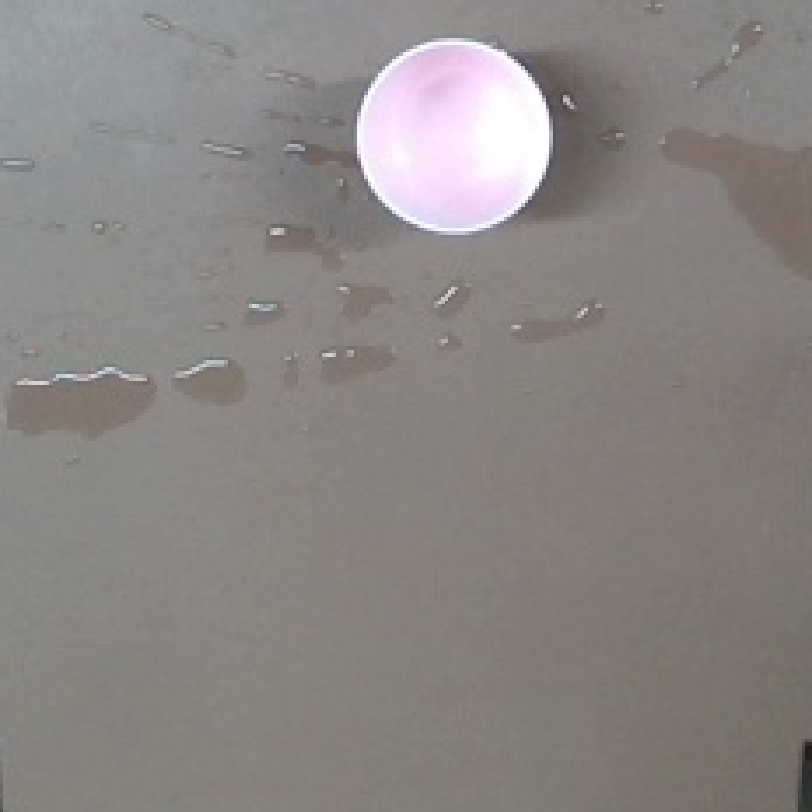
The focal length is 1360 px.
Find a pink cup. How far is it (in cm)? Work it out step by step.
Pixel: (456, 131)
Edges: (386, 204), (522, 68)
Size in the image = √((522 - 386)² + (204 - 68)²) = 192 px
Real size ≈ 7.9 cm
Distance from the camera = focal length × real size / size in the image = 1360 × 7.9 / 192 = 56.0 cm
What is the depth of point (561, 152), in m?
0.621
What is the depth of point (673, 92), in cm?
61.5
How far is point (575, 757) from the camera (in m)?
0.677
